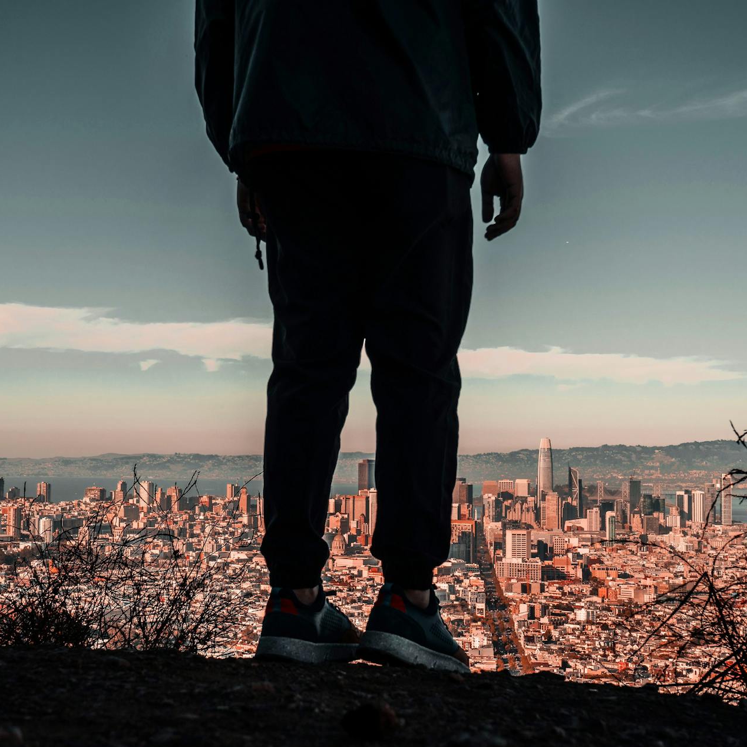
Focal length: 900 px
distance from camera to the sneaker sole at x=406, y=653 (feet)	5.3
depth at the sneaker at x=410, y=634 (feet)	5.4
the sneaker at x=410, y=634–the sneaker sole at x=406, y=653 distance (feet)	0.1
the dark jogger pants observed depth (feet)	5.5
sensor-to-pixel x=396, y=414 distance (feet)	5.5
